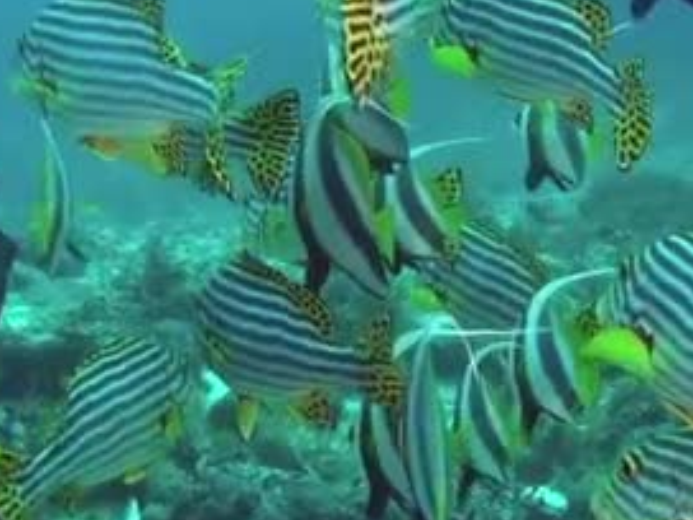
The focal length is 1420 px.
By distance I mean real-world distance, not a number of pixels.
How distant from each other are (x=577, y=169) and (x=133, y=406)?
199 cm

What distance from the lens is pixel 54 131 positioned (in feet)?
17.8

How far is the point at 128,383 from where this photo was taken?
5031 millimetres

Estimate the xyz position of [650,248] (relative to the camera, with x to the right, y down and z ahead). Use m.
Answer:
(0.77, -0.03, 3.63)

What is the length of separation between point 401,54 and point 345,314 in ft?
24.8

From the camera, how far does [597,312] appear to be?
4.00 metres

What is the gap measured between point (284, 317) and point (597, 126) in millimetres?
1506

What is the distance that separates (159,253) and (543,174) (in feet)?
26.1

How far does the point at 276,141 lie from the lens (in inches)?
176

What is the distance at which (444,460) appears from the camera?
155 inches

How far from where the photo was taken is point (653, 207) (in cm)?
1649

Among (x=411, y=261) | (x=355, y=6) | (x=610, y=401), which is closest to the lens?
(x=355, y=6)

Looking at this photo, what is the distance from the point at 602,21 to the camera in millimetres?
4751

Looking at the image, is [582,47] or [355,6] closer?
[355,6]

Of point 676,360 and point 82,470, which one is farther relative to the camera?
point 82,470

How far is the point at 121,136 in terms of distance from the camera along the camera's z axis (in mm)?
5169

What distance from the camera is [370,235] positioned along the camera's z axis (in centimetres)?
370

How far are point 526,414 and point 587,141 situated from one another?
139 cm

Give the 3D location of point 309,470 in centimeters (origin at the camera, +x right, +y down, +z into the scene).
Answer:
(-23, 130, 877)

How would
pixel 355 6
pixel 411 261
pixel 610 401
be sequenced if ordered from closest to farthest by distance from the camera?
pixel 355 6 < pixel 411 261 < pixel 610 401

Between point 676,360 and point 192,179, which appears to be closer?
point 676,360

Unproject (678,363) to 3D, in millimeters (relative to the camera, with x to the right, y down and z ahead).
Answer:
(816, 253, 3507)

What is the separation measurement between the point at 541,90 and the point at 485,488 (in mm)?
3733
